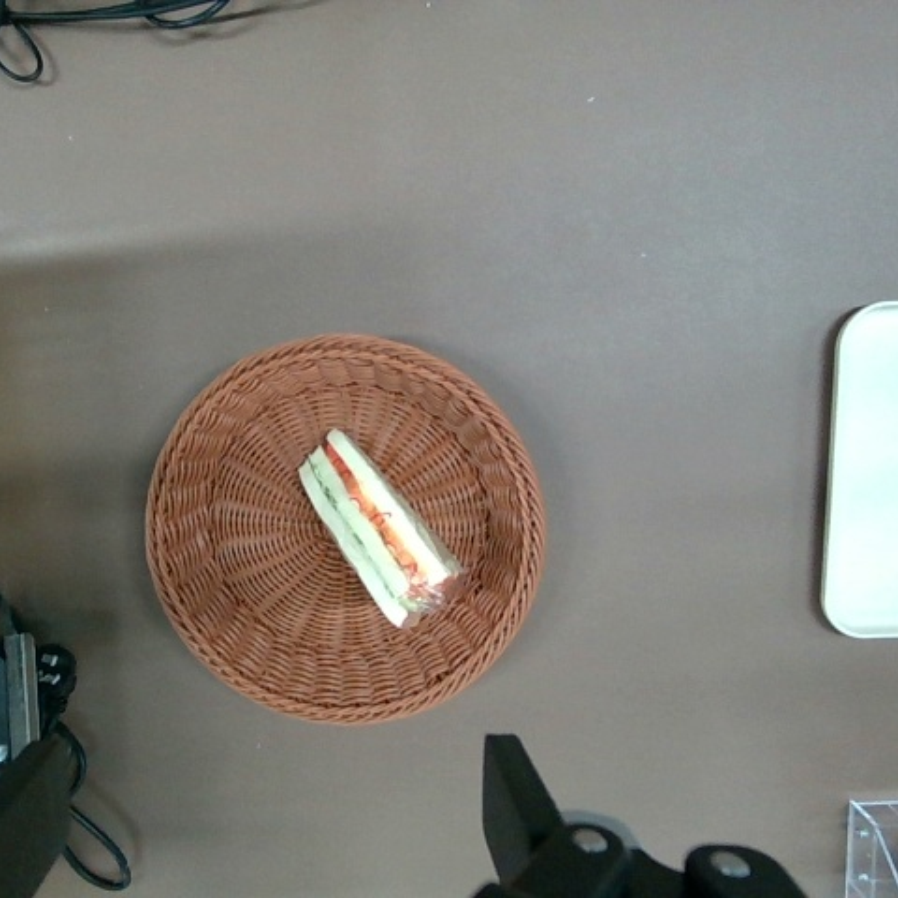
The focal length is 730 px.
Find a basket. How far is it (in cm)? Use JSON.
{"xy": [259, 593], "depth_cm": 58.4}
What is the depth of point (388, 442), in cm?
55.8
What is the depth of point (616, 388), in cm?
56.3
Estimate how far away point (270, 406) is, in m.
0.56
